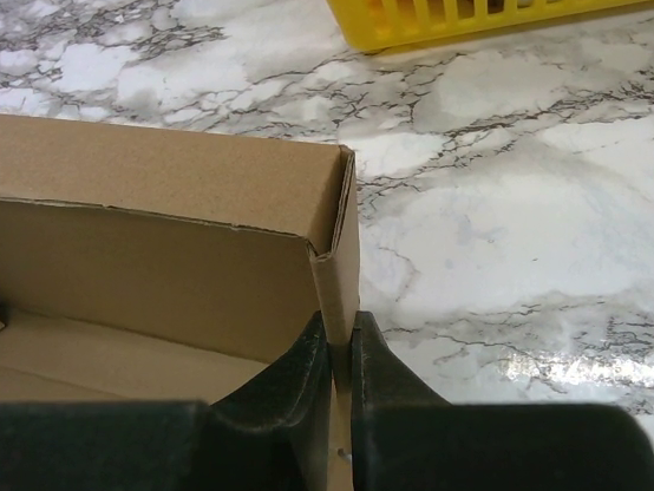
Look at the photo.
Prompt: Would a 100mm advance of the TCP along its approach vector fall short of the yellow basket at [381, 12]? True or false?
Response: True.

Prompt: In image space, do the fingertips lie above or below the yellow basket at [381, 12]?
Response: Below.

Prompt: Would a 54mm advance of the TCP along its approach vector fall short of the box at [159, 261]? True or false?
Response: False.

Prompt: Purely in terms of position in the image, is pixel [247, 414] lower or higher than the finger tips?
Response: Lower.

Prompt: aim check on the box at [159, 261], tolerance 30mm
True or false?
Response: False.

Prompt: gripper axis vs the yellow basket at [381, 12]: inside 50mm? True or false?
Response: True.

